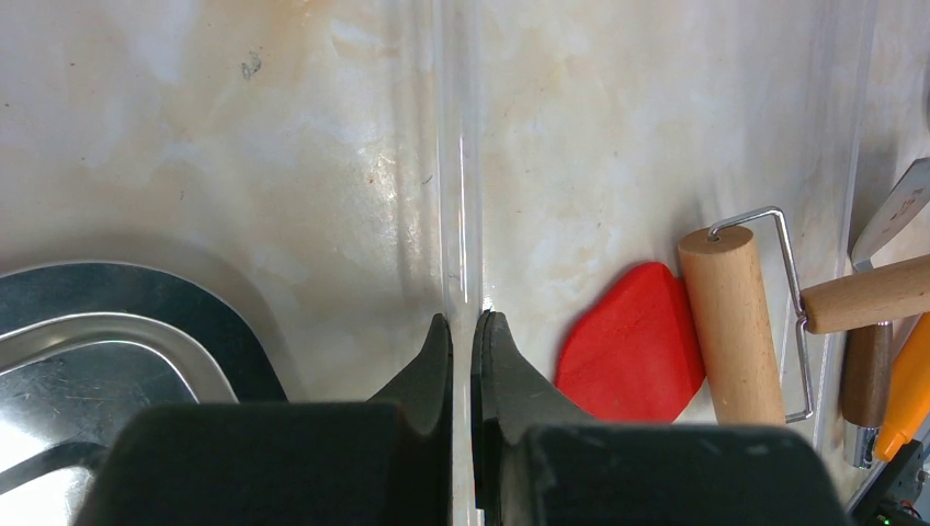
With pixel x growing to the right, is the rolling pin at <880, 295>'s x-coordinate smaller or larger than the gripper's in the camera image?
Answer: larger
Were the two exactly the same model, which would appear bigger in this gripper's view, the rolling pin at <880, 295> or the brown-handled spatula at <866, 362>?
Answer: the rolling pin
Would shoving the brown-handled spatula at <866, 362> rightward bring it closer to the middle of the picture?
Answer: no
